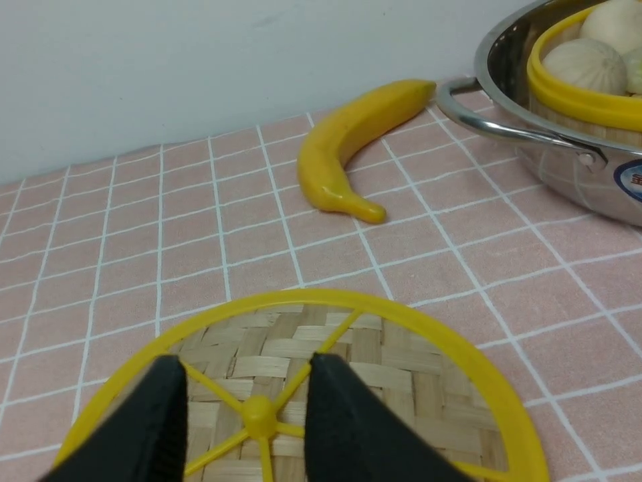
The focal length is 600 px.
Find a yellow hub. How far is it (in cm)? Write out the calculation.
Location: (259, 409)
Endpoints: (258, 395), (260, 437)
Apparent size = √((260 − 258)² + (437 − 395)²) = 42 px
Actual size ≈ 1.8 cm
Depth = focal length × actual size ÷ apparent size = 600 × 1.8 ÷ 42 = 25.7 cm
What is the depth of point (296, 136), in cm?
50.6
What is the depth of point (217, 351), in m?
0.309
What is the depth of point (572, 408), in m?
0.258
